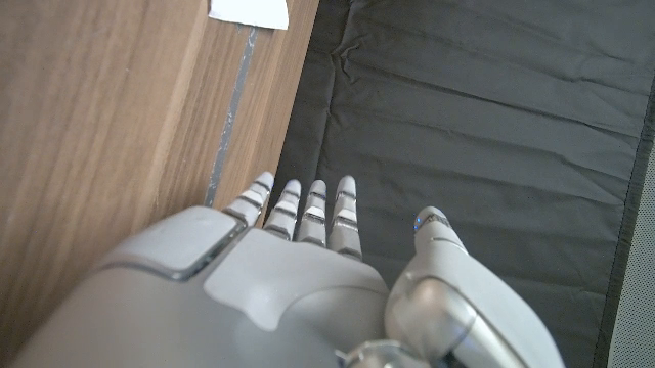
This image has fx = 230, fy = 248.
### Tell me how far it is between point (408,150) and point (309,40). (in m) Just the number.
0.314

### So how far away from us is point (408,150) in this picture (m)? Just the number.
0.509

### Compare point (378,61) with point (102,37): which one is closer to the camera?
point (102,37)

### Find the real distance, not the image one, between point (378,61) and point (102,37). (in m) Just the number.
0.501

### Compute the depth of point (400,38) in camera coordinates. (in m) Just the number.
0.509

